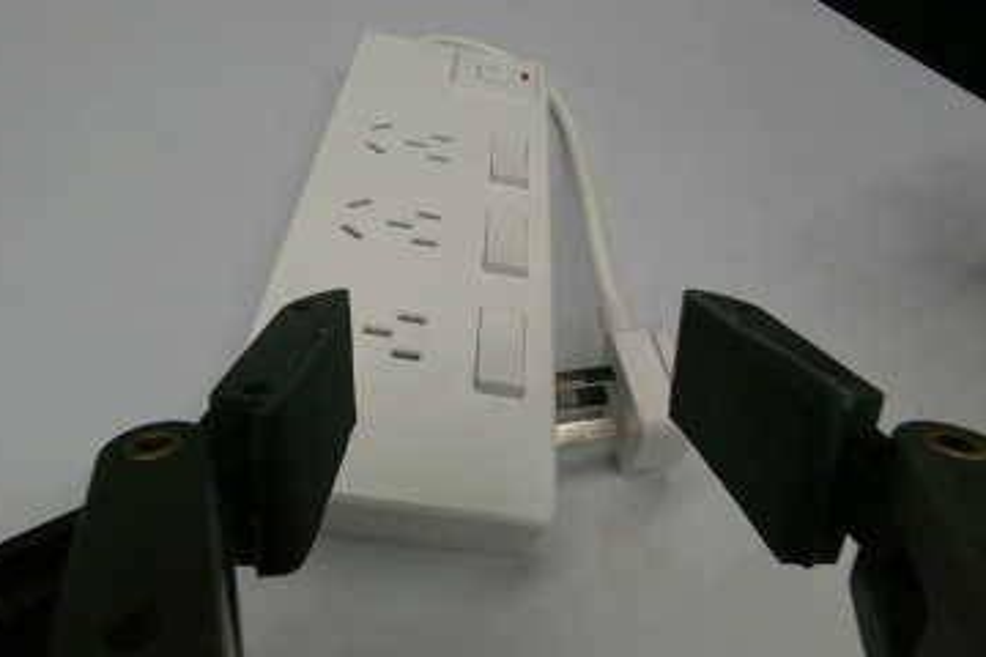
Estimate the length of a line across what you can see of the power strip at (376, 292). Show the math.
Physical size ≈ 8.4 cm
Endpoints: (267, 292), (549, 292)
Size in pixels = 549 - 267 = 282 px
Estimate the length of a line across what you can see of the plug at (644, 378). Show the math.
Physical size ≈ 4.2 cm
Endpoints: (638, 326), (655, 470)
Size in pixels = √((655 - 638)² + (470 - 326)²) = 145 px
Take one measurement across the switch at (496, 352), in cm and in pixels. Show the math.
Physical size ≈ 1.3 cm
Endpoints: (476, 351), (523, 354)
Size in pixels = √((523 - 476)² + (354 - 351)²) = 47 px
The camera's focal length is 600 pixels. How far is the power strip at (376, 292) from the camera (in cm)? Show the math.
Distance = focal length × physical size / size in pixels = 600 × 8.4 / 282 = 17.9 cm
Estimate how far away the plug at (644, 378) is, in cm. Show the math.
Distance = focal length × physical size / size in pixels = 600 × 4.2 / 145 = 17.4 cm
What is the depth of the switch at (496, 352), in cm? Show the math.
Distance = focal length × physical size / size in pixels = 600 × 1.3 / 47 = 16.6 cm
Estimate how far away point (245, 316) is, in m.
0.193
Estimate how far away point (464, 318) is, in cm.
17.4
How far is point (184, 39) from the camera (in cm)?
28.1
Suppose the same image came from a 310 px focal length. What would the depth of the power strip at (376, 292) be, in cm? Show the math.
Distance = focal length × physical size / size in pixels = 310 × 8.4 / 282 = 9.2 cm
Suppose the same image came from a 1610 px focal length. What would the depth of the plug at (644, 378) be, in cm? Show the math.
Distance = focal length × physical size / size in pixels = 1610 × 4.2 / 145 = 46.6 cm
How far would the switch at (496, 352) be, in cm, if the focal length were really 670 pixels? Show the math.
Distance = focal length × physical size / size in pixels = 670 × 1.3 / 47 = 18.5 cm
